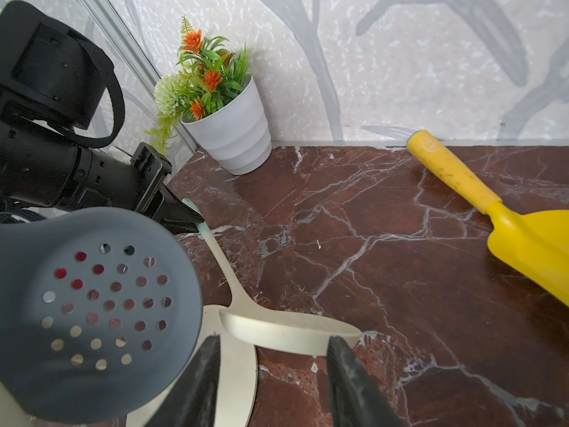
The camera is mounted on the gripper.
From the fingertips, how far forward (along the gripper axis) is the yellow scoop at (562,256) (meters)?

around 0.080 meters

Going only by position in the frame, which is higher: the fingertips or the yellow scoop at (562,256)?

the yellow scoop at (562,256)

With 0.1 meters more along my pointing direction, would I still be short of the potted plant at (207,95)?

yes

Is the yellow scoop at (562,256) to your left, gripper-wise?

no

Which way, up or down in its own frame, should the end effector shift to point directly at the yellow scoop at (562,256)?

down

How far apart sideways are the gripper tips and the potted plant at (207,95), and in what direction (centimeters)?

left 8.8 centimeters

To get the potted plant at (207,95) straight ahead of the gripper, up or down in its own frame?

up

